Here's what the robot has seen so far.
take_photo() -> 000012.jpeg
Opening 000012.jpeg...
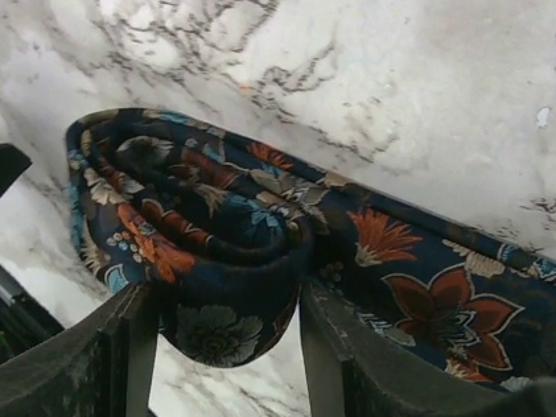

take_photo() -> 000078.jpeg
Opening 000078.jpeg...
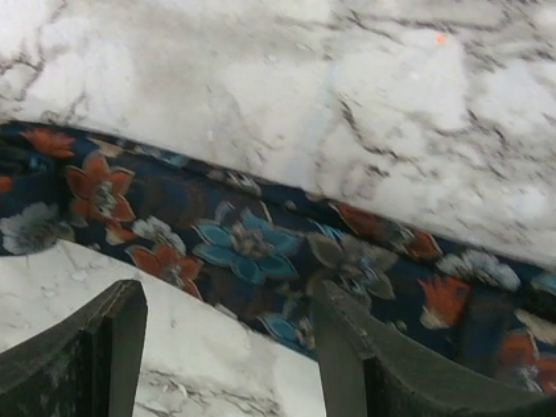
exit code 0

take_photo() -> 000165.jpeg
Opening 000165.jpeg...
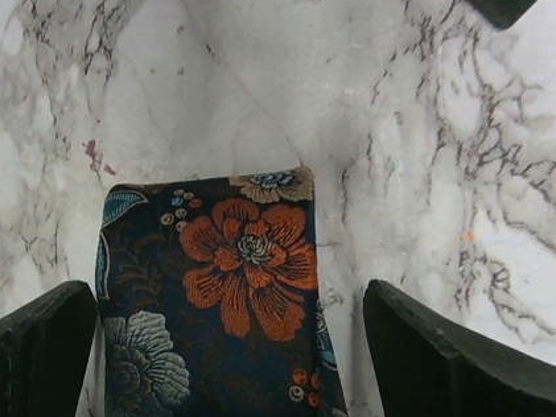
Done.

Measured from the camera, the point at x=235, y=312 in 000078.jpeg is 20.0 centimetres away.
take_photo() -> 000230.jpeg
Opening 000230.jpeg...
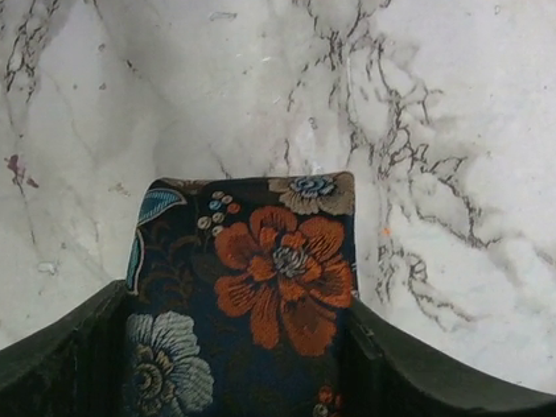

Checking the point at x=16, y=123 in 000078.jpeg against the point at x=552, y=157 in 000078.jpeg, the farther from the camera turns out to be the point at x=16, y=123 in 000078.jpeg.
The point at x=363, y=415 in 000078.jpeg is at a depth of 8.2 centimetres.
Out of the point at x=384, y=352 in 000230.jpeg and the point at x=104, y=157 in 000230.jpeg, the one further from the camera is the point at x=104, y=157 in 000230.jpeg.
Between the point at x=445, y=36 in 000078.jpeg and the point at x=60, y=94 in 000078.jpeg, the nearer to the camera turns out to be the point at x=445, y=36 in 000078.jpeg.
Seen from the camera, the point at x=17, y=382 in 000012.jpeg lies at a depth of 7.4 centimetres.
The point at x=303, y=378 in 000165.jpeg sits 10.0 centimetres from the camera.
